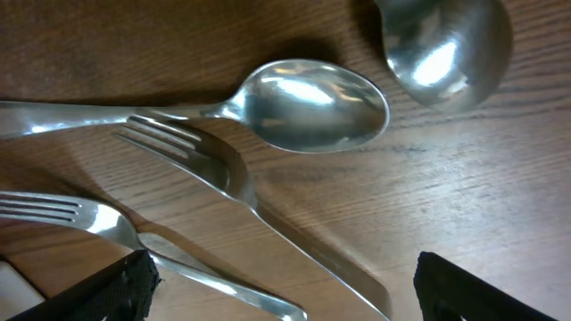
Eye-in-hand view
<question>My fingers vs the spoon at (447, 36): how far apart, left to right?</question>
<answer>right: 0.066 m</answer>
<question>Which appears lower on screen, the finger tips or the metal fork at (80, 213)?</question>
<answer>the finger tips</answer>
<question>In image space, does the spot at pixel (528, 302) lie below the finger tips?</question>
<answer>yes</answer>
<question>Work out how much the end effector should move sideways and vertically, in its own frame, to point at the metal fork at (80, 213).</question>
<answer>left: 0.114 m, then down: 0.023 m</answer>
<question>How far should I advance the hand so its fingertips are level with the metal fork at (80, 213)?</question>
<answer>0.061 m</answer>
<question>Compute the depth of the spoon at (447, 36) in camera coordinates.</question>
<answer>0.115 m</answer>
